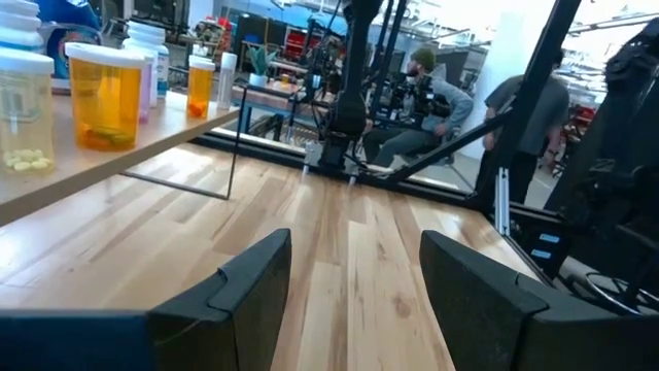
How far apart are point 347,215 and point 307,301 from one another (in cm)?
24.8

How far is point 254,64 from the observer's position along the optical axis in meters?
2.006

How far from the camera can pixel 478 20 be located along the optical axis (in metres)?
4.025

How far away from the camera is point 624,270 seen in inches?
93.42

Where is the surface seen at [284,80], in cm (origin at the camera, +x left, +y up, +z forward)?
(34.1, 77.9, 241.5)

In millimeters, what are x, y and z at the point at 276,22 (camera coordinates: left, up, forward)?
(672, 2021, 4036)

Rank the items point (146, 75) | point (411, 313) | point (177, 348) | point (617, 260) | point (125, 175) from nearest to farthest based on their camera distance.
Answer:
point (177, 348) → point (146, 75) → point (411, 313) → point (125, 175) → point (617, 260)

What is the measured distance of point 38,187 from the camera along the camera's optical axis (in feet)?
0.569

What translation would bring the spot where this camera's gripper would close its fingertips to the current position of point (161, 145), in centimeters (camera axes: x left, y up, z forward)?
(15.7, 5.6, 17.7)

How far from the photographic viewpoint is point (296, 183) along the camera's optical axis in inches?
26.59

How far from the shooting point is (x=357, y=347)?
319 millimetres

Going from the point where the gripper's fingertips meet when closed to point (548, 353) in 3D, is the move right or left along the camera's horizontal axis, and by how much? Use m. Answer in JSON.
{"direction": "right", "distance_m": 0.025}

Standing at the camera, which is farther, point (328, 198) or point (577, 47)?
point (577, 47)

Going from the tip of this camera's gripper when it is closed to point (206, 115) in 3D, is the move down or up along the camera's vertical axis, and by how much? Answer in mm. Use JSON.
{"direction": "up", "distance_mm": 105}

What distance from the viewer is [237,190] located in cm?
58.4

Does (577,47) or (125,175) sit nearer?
(125,175)

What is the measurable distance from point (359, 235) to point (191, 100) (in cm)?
31.0

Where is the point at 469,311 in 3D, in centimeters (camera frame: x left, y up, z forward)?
(-3.2, -2.8, 7.7)

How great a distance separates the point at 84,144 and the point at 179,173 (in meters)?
0.373

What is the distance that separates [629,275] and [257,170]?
9.469ft

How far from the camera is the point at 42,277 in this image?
306mm

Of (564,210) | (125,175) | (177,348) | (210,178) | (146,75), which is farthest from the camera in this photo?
(564,210)

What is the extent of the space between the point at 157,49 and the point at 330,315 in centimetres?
37.2

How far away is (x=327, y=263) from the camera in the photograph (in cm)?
43.9

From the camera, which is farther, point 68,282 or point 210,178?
point 210,178

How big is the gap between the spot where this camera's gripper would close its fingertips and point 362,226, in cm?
46.2

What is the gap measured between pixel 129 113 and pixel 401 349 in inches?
12.46
